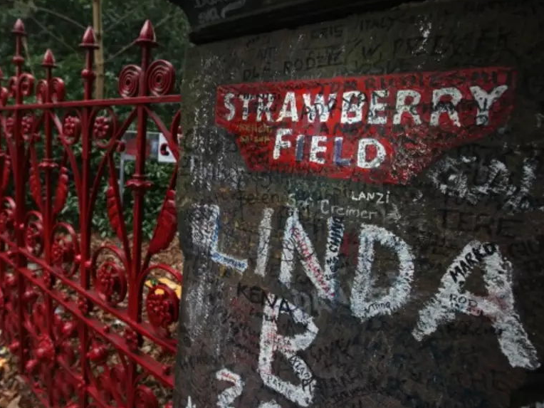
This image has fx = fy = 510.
Question: The spot at pixel (265, 213) from the vertical gate bar near (87, 209), distance? Measure in metres. Roughly is fine.
Answer: 1.0

Question: Is the spot at pixel (128, 248) set back farther from the camera than the spot at pixel (221, 352)? (yes/no)
Answer: Yes

Question: Please tell me the depth of the vertical gate bar near (87, 209) as seen from the camera. Measure in metres. Roughly is fine.
Answer: 2.2

Question: What's the depth to the red sign near (363, 121)? Measure in metres. Roughly is fine.
Answer: 1.3

Question: The spot at pixel (128, 248) and the red sign near (363, 121): distance? Measure in metres. Roughly is fine.
Answer: 1.1

Question: Guess how far the spot at pixel (369, 311) is from the lens. Measure in metres. Roughly is fine.
Answer: 1.3

Question: For the log: distance between the spot at pixel (221, 352) and the spot at pixel (369, 311)? Measure in metres. Roughly is fine.
Answer: 0.5

Question: The spot at pixel (265, 213) — depth? Measure in metres. Roughly is fine.
Answer: 1.5

